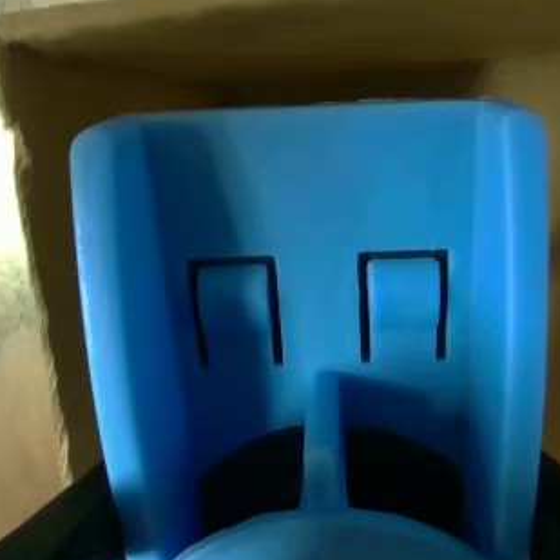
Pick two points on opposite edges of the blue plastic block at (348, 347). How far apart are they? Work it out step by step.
Actual size ≈ 5.4 cm
Opposite edges: (87, 349), (543, 346)
Apparent size = √((543 − 87)² + (349 − 346)²) = 456 px
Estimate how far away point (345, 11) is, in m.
0.088
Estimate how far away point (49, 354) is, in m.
0.101
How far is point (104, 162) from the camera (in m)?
0.068
